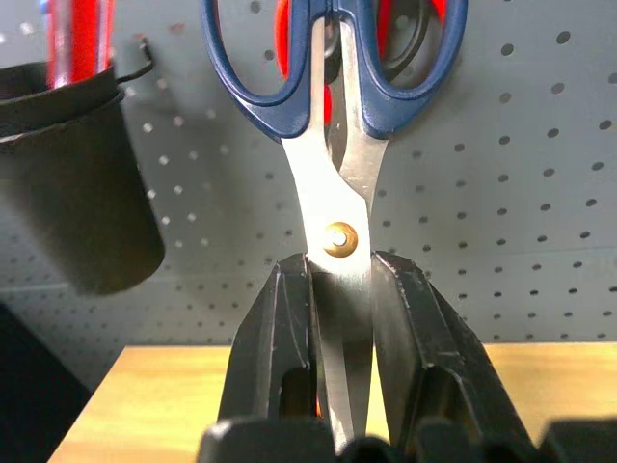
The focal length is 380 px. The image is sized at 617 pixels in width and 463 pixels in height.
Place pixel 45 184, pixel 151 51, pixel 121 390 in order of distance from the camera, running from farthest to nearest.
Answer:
1. pixel 121 390
2. pixel 151 51
3. pixel 45 184

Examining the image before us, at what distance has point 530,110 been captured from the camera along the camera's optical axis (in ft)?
0.662

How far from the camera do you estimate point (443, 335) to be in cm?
7.0

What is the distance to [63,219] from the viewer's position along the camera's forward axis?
0.609 ft

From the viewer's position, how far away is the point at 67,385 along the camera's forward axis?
491mm

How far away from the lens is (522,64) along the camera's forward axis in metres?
0.190

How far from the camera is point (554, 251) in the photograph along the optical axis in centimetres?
25.1

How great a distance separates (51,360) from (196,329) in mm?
236

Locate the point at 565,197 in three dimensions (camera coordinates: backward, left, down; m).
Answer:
(-0.227, -0.156, -0.023)

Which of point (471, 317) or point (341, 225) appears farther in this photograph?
point (471, 317)

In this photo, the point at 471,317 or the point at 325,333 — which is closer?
the point at 325,333

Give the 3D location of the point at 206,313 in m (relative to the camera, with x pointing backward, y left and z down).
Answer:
(-0.372, 0.099, 0.078)

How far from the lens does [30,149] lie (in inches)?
6.13

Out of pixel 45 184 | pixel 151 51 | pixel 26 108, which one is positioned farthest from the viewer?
pixel 151 51

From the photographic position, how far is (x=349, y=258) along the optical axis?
0.098 m

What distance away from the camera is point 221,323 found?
37.6 centimetres

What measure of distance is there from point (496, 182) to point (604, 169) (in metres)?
0.057

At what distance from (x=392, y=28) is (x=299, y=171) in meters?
0.132

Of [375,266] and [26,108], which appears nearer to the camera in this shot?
[375,266]

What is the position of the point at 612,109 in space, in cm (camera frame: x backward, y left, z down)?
(-19.3, -15.8, -6.5)

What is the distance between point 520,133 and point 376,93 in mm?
152

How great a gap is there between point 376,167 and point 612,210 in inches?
8.22

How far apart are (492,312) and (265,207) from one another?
193 millimetres
